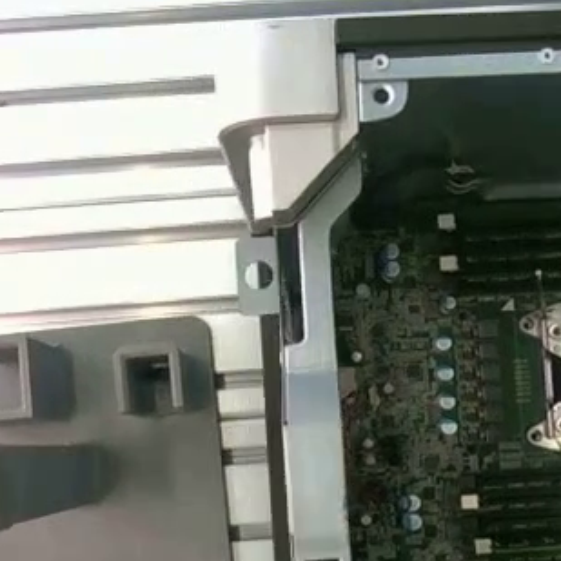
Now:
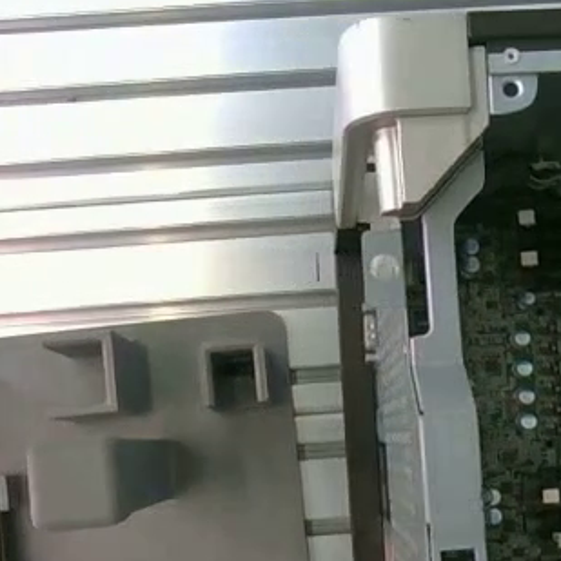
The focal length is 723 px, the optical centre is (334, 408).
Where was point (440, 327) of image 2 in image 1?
[313, 335]
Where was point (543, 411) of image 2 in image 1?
[466, 416]
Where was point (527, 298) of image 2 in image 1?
[448, 303]
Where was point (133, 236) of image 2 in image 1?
[59, 241]
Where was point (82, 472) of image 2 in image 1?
out of view
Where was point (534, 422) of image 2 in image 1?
[455, 427]
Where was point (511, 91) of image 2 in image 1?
[381, 98]
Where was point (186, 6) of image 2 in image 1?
[113, 10]
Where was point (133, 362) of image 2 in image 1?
[54, 367]
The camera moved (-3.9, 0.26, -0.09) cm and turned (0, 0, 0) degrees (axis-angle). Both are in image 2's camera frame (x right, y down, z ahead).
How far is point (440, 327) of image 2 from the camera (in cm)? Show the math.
Same point in image 1: (313, 335)
Lens distortion: small
Corrected for the turn = (313, 335) rotated by (0, 0, 0) degrees = (313, 335)
Shift in x = 313 - 440 = -127 px
Pixels from centre = 313 - 334 = -21 px
Depth = (focal length · move right - pixels from centre · move ahead) / shift = (723 · (-3.9) - (-21) · (-0.09)) / (-127) = (-2819.7 - 1.89) / (-127) = -2821.59 / (-127) = 22.2 cm
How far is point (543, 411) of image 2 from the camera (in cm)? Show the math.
Same point in image 1: (466, 416)
Lens distortion: small
Corrected for the turn = (466, 416) rotated by (0, 0, 0) degrees = (466, 416)
Shift in x = 466 - 543 = -77 px
Pixels from centre = 466 - 334 = 132 px
Depth = (focal length · move right - pixels from centre · move ahead) / shift = (723 · (-3.9) - 132 · (-0.09)) / (-77) = (-2819.7 - (-11.88)) / (-77) = -2807.82 / (-77) = 36.5 cm
